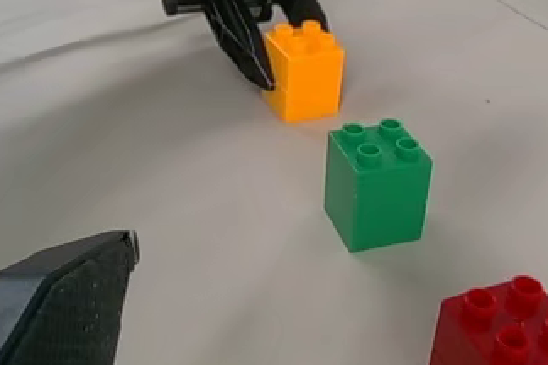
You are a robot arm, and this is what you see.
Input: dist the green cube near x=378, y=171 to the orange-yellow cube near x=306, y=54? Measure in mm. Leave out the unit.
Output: 106
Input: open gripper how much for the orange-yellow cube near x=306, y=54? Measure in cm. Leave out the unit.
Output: 3.5
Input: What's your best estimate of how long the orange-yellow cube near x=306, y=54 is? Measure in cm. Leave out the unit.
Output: 4.9
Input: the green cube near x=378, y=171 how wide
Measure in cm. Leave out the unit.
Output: 4.2
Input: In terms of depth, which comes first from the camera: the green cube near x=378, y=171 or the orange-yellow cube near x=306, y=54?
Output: green cube
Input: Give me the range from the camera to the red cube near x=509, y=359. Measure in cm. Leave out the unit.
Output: 16.8
